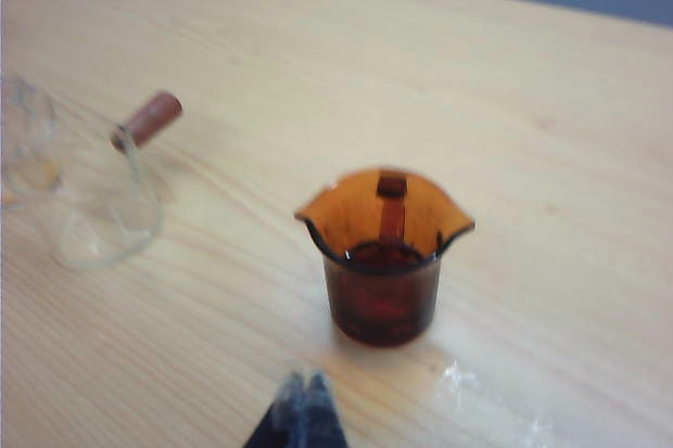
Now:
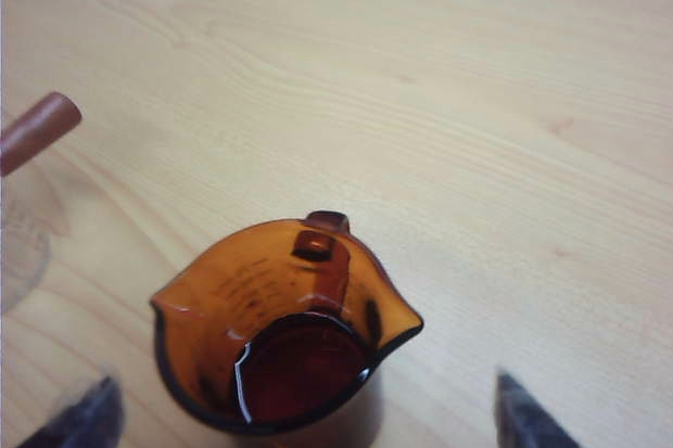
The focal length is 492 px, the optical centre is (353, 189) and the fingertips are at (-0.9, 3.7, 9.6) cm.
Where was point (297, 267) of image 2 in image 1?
[378, 203]
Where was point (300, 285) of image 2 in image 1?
[378, 218]
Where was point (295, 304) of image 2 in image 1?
[373, 232]
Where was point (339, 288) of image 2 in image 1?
[405, 219]
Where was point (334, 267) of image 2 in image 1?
[404, 202]
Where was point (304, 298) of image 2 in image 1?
[380, 228]
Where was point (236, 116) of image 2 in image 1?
[290, 115]
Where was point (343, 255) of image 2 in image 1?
[412, 191]
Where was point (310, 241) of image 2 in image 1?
[389, 182]
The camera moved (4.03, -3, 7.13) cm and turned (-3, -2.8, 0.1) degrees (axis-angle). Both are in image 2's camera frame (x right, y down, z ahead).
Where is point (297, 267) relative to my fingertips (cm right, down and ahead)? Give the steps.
Match in image 1: (378, 203)
Lens distortion: small
Without the rotation = (378, 203) rotated by (3, 2.8, -0.1) degrees = (402, 177)
Shift in x = 402 - 297 = 105 px
Pixels from centre = 402 - 353 = 49 px
Depth = (focal length * move right - pixels from centre * move ahead) / shift = (492 * 4.03 - 49 * 7.13) / 105 = (1982.76 - 349.37) / 105 = 1633.39 / 105 = 15.6 cm
Right of the camera = (x - centre x) * depth / focal length = (297 - 353) * 15.6 / 492 = -1.8 cm
Down from the camera = (y - centre y) * depth / focal length = (267 - 189) * 15.6 / 492 = 2.5 cm
Offset = (right, down, depth) - fingertips = (-1.8, 2.5, 15.6) - (-0.9, 3.7, 9.6) = (-0.9, -1.2, 6.0) cm
Between the fingers? no
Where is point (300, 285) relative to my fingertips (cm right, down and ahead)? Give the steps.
Match in image 1: (378, 218)
Lens distortion: small
Without the rotation = (378, 218) rotated by (3, 2.8, -0.1) degrees = (402, 192)
Shift in x = 402 - 300 = 102 px
Pixels from centre = 402 - 353 = 49 px
Depth = (focal length * move right - pixels from centre * move ahead) / shift = (492 * 4.03 - 49 * 7.13) / 102 = (1982.76 - 349.37) / 102 = 1633.39 / 102 = 16.0 cm
Right of the camera = (x - centre x) * depth / focal length = (300 - 353) * 16.0 / 492 = -1.7 cm
Down from the camera = (y - centre y) * depth / focal length = (285 - 189) * 16.0 / 492 = 3.1 cm
Offset = (right, down, depth) - fingertips = (-1.7, 3.1, 16.0) - (-0.9, 3.7, 9.6) = (-0.8, -0.6, 6.4) cm
Between the fingers? no
